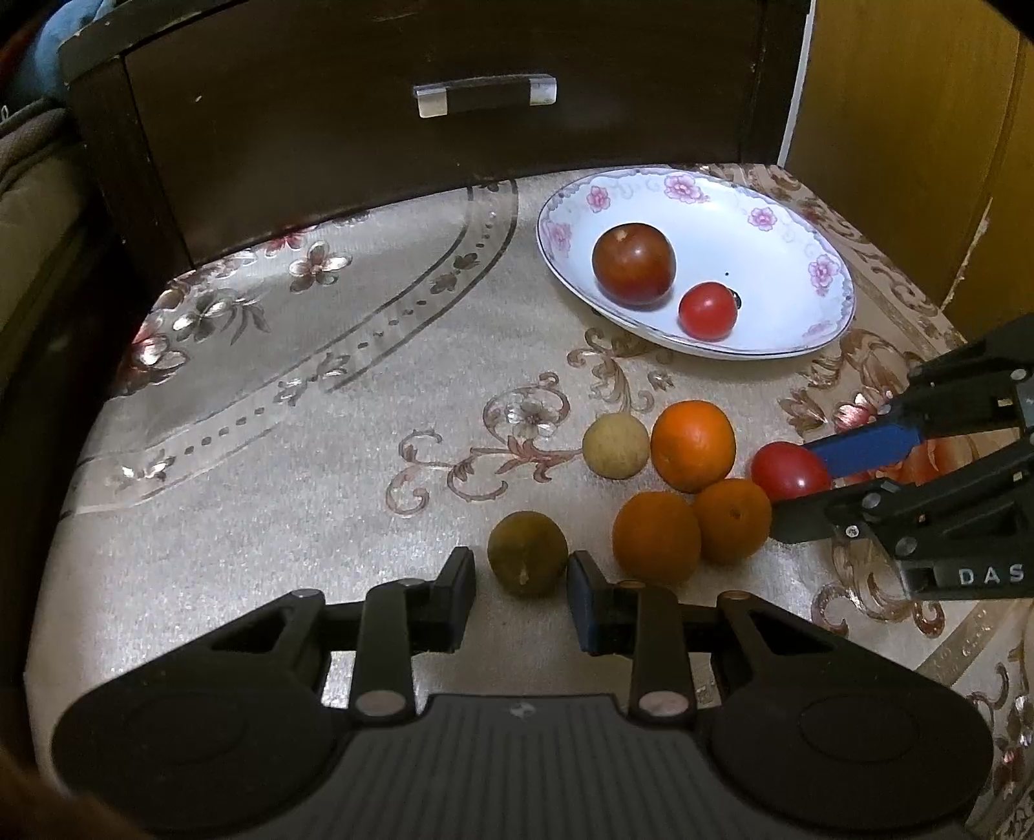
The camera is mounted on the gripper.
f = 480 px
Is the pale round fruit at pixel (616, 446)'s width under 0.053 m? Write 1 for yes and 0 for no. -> 1
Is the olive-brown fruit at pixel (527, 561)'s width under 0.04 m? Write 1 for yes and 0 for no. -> 1
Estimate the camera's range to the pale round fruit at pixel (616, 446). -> 175 mm
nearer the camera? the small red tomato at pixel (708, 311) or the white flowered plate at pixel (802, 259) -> the small red tomato
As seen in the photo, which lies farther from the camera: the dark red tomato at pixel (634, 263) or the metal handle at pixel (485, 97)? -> the metal handle
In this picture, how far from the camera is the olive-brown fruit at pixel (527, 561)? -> 149 mm
